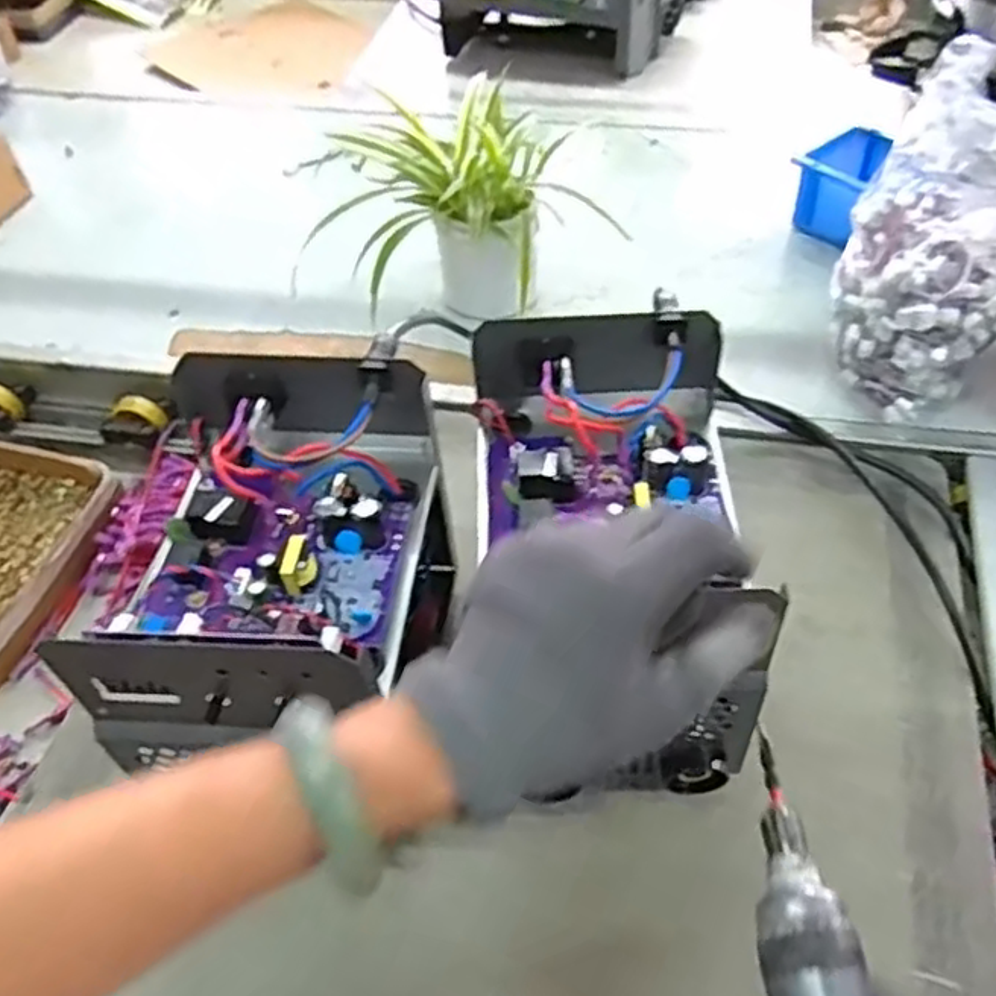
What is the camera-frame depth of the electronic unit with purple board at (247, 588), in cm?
47.9
